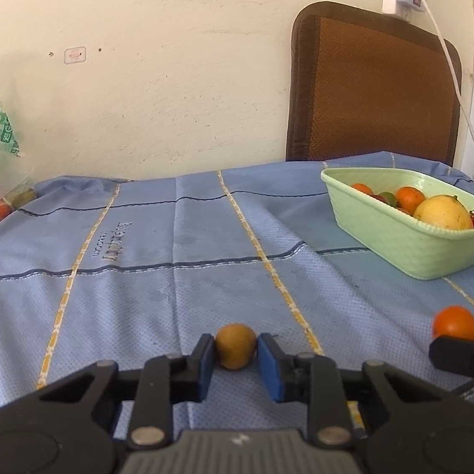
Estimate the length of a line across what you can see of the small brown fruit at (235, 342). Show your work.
True size ≈ 2.5 cm
Edge pixels: (235, 323), (235, 371)
Size in the image = 371 - 323 = 48 px
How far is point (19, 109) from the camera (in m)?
0.357
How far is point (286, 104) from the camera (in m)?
0.452
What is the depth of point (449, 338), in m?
0.136
